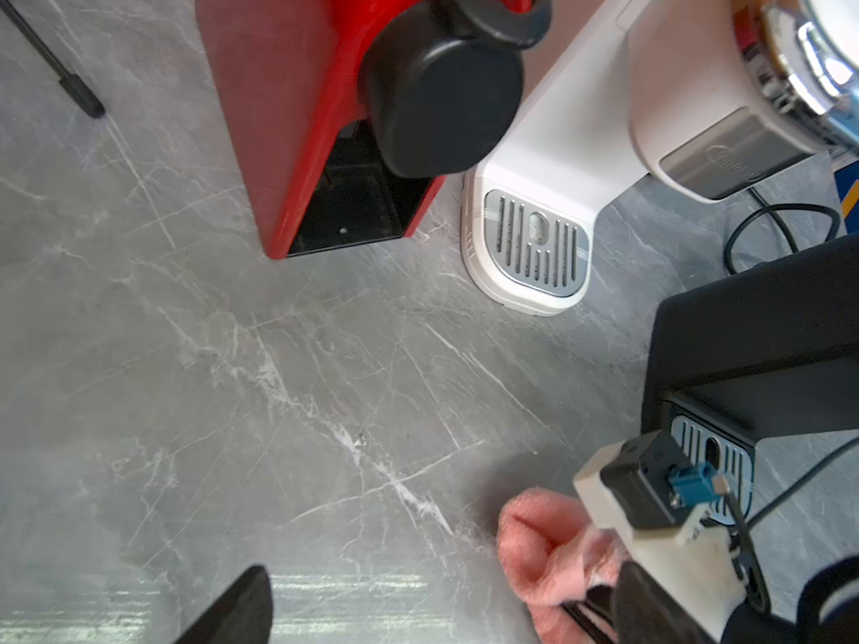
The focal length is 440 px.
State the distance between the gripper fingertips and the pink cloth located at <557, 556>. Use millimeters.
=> Approximately 183 millimeters
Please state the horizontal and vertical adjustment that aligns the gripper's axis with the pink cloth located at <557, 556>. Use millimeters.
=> 65 millimeters to the right, 131 millimeters down
